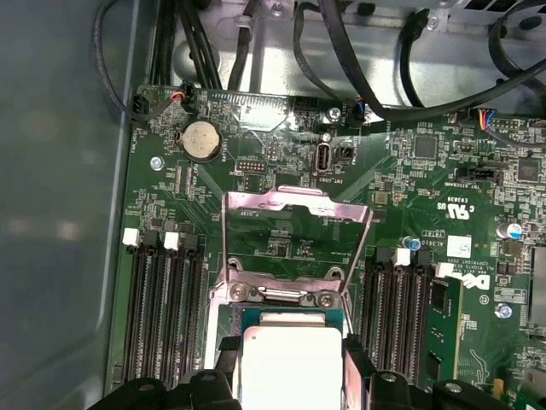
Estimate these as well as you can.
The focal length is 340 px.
Estimate how far pixel column 282, row 389 lies from the green motherboard seen at column 410, row 170 in the physical scene. Answer in a sentence.
It's about 12.8 cm.
How far away from the viewer does the green motherboard seen at column 410, row 170 sit? Tell me briefly.
Roughly 18.5 cm from the viewpoint.
which is nearer, pixel column 185, row 389 or pixel column 414, row 133
Answer in a sentence.
It looks like pixel column 185, row 389 is nearer.
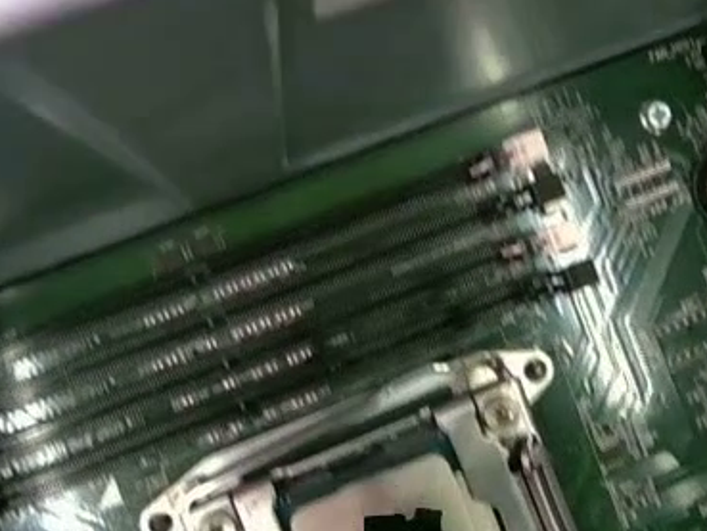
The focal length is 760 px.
Estimate how far pixel column 696, row 497 lies from pixel column 261, row 411 in the physical scene. Answer in a sentence.
It's about 10.8 cm.
How far away from the viewer does pixel column 637, row 227 sit? Tell me briefly.
Roughly 18.6 cm from the viewpoint.
